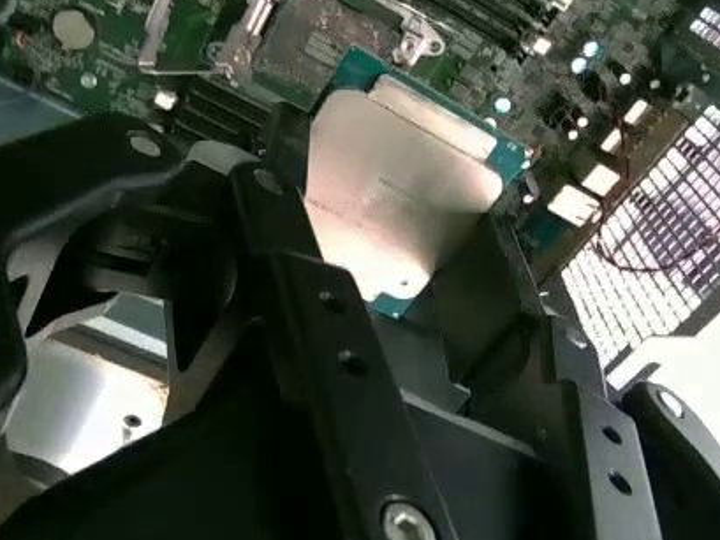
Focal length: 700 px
Q1. How much further from the lens than the cpu at [398, 197] is the spot at pixel [528, 27]?
A1. Approx. 18.5cm

Q2. How much further from the lens than the spot at pixel [367, 347] is the spot at pixel [516, 380]?
A2. Approx. 3.4cm

Q3. How much further from the lens than the spot at pixel [402, 496] is the spot at pixel [470, 160]?
A3. Approx. 7.7cm

Q4. What's the length of the vector from the spot at pixel [516, 380] to the cpu at [398, 197]?
A4. Approx. 4.8cm

Q5. Which one is closer up, the spot at pixel [256, 74] or the spot at pixel [604, 442]?
A5. The spot at pixel [604, 442]

